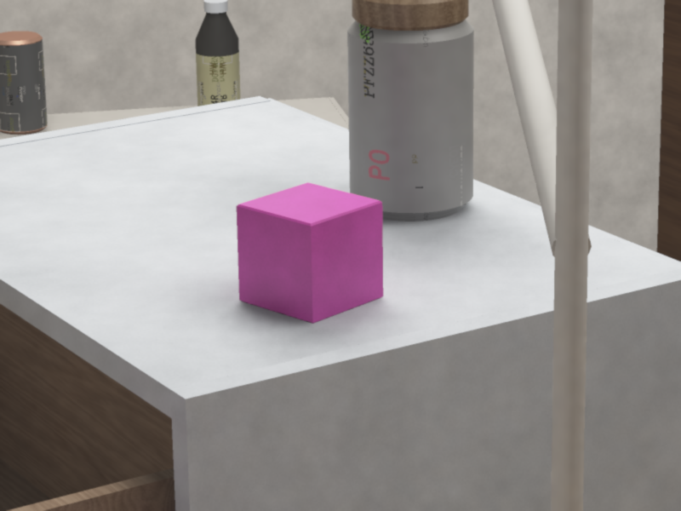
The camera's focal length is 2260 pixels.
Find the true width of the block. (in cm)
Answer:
6.3 cm.
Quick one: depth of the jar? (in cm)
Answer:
107.3 cm.
